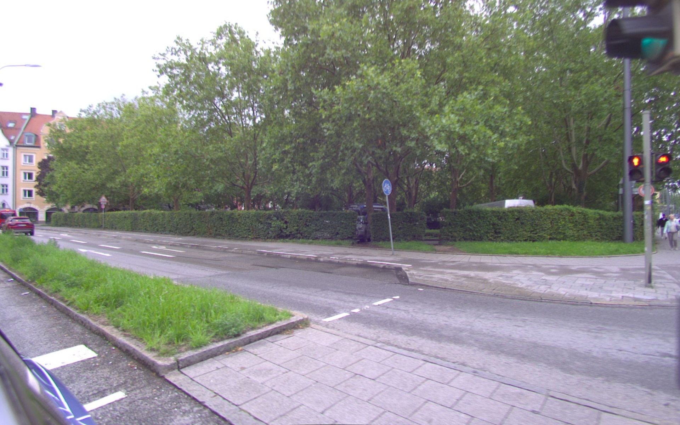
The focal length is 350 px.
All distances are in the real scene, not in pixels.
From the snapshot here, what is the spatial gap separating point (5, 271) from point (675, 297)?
51.5 ft

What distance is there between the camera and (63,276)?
703cm

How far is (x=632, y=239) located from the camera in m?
17.1

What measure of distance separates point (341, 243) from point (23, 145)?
283ft

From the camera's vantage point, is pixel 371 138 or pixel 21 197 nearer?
pixel 371 138

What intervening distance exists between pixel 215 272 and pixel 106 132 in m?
37.4

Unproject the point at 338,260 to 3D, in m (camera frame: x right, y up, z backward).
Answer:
(0.12, -1.74, -12.79)

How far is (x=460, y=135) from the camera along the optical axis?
1177 cm

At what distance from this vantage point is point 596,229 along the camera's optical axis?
59.1 ft

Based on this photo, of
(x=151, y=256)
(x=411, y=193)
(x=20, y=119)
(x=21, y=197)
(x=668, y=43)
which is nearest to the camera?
(x=668, y=43)

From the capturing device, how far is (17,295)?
6.92 meters

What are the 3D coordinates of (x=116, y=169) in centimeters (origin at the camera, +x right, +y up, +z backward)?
(-2625, 493, -4256)

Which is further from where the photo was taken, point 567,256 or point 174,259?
point 174,259

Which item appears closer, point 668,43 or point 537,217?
point 668,43

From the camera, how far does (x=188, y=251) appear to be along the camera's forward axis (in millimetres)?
18043

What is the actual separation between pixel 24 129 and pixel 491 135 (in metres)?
97.3

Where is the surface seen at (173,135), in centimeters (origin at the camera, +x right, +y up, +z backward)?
(-1242, 567, -2720)

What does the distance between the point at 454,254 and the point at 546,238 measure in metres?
7.10

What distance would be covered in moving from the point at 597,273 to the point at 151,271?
1224 centimetres

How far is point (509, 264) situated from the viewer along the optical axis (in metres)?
11.1

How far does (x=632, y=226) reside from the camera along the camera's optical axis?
17.1 meters

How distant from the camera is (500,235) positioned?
698 inches

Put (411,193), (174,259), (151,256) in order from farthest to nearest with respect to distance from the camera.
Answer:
(411,193), (151,256), (174,259)
